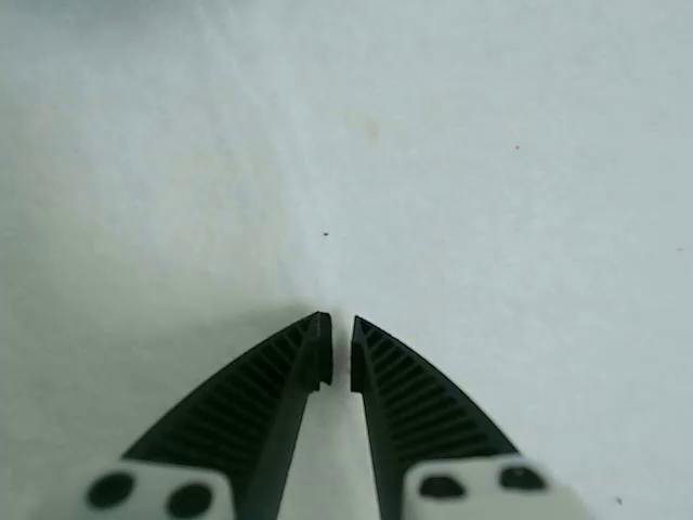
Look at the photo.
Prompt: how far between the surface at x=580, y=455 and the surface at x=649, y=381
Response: 2.8cm

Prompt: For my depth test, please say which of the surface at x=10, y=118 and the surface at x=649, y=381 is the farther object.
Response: The surface at x=649, y=381

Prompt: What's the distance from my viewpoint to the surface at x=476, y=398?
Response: 13.2cm

